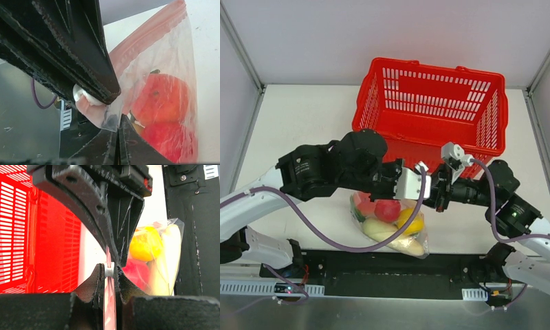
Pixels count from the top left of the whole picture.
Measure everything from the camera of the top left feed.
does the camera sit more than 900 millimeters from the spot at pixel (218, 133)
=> No.
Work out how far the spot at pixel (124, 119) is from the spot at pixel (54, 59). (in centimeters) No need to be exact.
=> Just about 5 centimeters.
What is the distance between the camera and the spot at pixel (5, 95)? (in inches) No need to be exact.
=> Maybe 27 inches.
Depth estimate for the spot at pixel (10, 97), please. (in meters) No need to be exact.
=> Maybe 0.68 meters.
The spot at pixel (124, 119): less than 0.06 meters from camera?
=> No.
